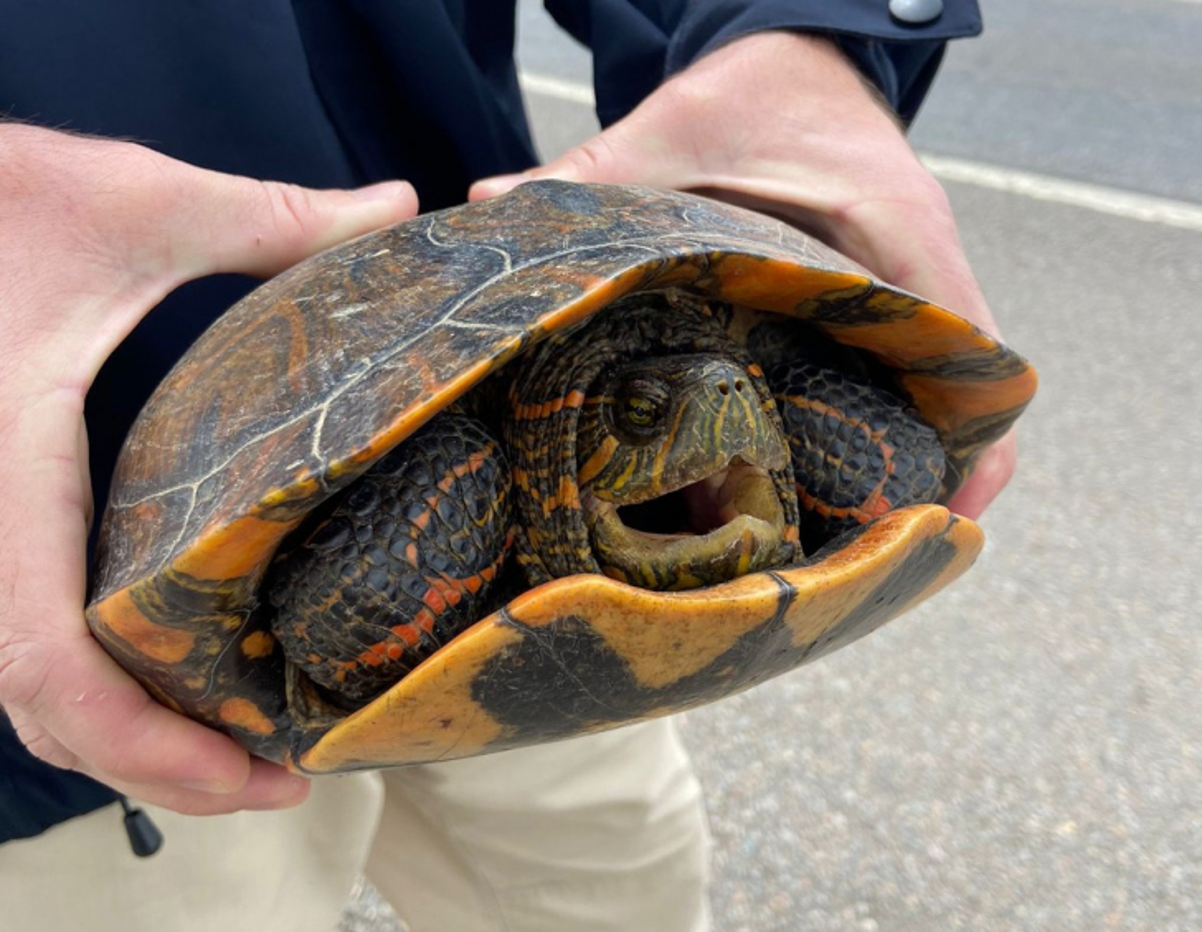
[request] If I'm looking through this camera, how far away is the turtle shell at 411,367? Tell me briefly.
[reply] 34.9 centimeters from the camera.
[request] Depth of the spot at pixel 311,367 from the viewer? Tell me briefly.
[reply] The depth is 36.1 centimeters.
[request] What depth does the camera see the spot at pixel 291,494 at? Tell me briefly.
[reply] The spot at pixel 291,494 sits about 34.0 centimeters away.
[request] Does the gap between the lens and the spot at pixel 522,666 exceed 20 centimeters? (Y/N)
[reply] Y
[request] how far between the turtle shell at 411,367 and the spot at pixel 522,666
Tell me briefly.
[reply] 6.5 centimeters
